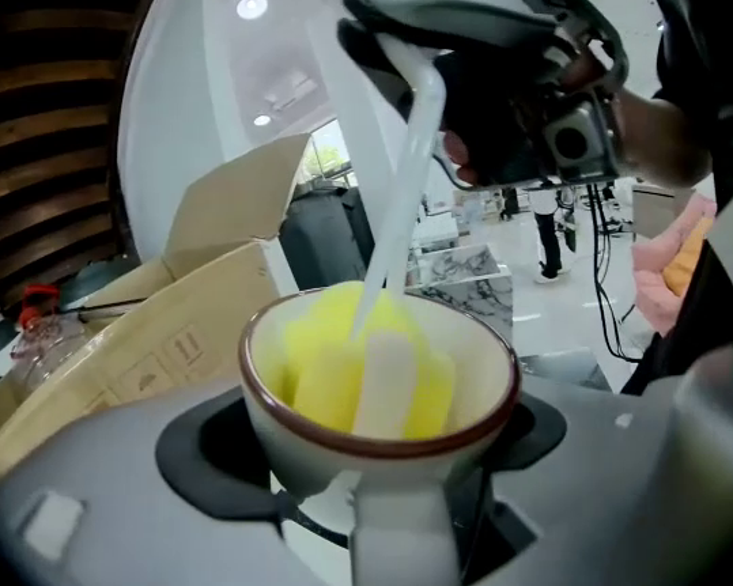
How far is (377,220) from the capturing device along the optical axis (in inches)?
48.06

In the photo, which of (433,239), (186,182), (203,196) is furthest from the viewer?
(433,239)

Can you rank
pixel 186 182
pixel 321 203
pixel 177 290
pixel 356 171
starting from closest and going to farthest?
1. pixel 177 290
2. pixel 186 182
3. pixel 321 203
4. pixel 356 171

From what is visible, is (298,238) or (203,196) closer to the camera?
(203,196)

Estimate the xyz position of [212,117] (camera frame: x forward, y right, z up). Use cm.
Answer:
(38.2, -45.0, 49.6)

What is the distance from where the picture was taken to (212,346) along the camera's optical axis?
21.9cm

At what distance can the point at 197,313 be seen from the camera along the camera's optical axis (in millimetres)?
202

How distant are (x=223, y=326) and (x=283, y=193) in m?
0.237

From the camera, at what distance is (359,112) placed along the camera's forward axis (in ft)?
3.050

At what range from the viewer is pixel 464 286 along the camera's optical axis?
681mm

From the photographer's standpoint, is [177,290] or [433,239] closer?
[177,290]

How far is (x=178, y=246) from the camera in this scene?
0.443 metres

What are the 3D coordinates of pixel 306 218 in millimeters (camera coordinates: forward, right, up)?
(790, -248, 306)

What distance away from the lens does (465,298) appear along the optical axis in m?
0.697

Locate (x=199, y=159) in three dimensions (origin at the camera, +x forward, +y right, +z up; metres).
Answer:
(0.467, -0.543, 0.416)

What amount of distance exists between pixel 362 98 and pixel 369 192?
575mm

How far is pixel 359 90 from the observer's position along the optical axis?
2.831ft

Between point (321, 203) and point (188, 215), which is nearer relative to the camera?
point (188, 215)

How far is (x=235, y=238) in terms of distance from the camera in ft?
1.100

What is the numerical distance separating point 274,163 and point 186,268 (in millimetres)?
387

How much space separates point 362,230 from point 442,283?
2.773 ft

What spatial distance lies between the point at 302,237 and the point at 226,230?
0.454 metres

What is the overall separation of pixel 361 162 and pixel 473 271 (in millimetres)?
905
